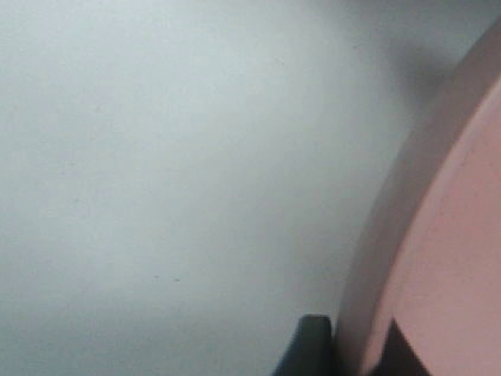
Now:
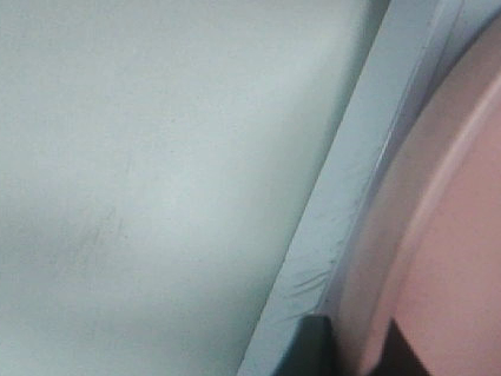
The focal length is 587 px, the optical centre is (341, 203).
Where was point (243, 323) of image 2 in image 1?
out of view
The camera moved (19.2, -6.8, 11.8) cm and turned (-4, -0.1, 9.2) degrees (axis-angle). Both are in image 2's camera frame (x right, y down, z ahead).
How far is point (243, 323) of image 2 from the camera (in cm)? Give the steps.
In image 1: out of view, so can't triangulate
Depth ~ 21.7 cm
